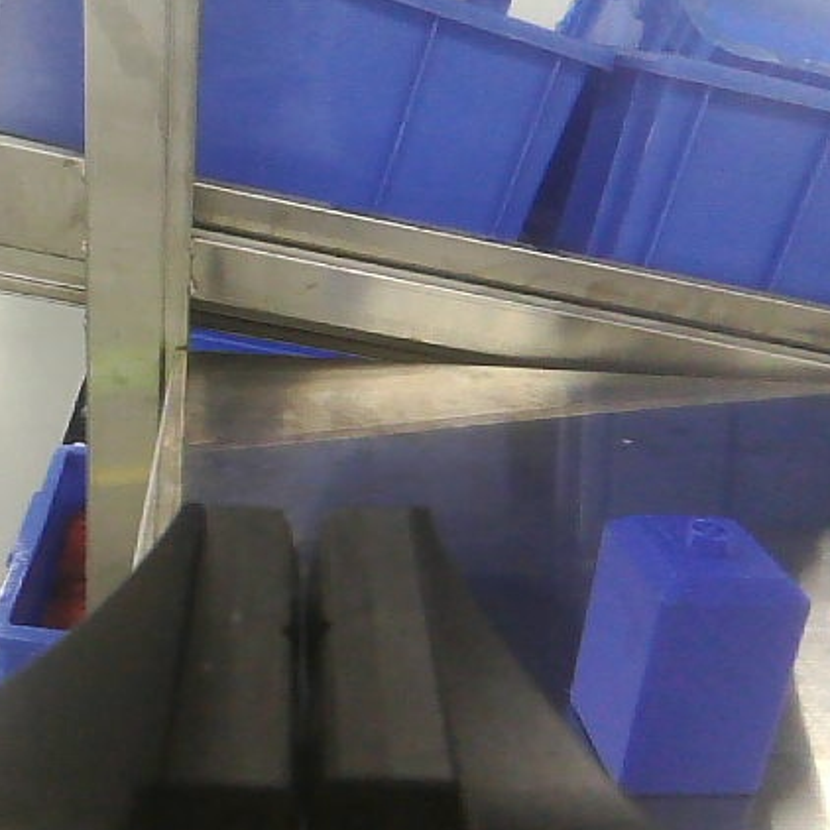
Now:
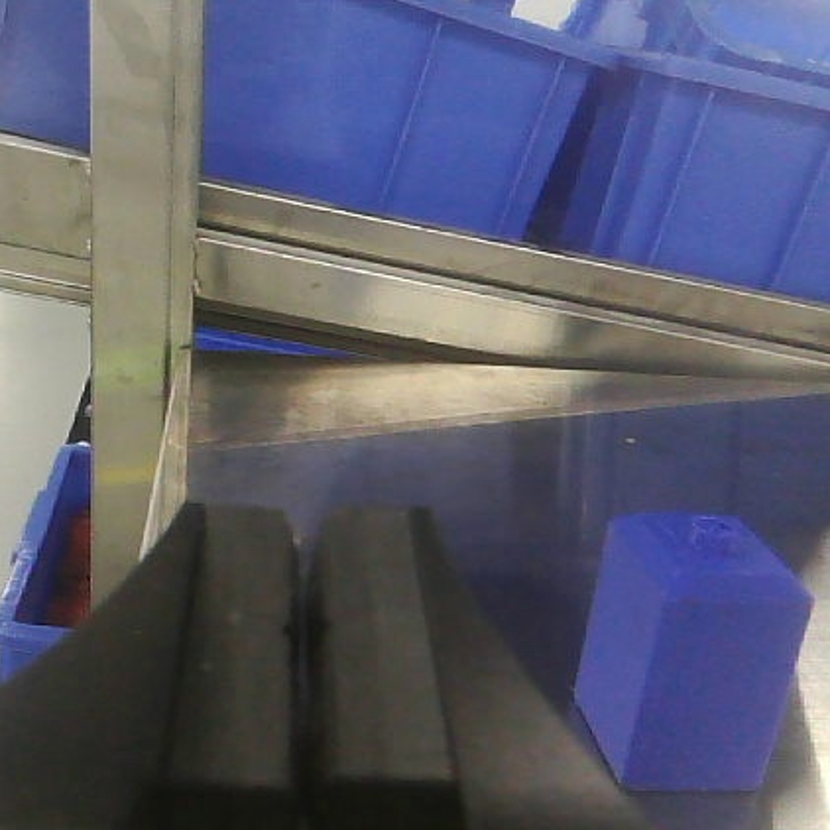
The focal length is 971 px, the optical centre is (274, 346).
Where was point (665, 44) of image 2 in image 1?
[662, 44]
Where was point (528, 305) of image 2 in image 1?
[523, 306]
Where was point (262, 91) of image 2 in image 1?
[258, 91]
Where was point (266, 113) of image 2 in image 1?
[262, 113]
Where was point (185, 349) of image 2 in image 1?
[181, 350]
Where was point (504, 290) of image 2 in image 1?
[499, 290]
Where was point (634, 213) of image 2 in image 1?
[630, 213]
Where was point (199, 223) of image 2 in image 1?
[194, 223]
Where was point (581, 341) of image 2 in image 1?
[577, 342]
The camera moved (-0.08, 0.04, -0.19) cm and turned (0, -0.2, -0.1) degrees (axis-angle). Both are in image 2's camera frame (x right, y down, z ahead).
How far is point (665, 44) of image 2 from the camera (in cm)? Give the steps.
Match in image 1: (662, 44)
Lens distortion: small
Without the rotation = (662, 44) rotated by (0, 0.2, 0.1) degrees = (666, 44)
Disparity in x = 666 - 665 = 1 px, too small to triangulate
Estimated depth ≈ 71.1 cm
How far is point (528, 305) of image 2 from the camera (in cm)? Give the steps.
Match in image 1: (523, 306)
Lens distortion: small
Without the rotation = (523, 306) rotated by (0, 0.2, 0.1) degrees = (527, 306)
Disparity in x = 527 - 528 = -1 px, too small to triangulate
Estimated depth ≈ 64.8 cm
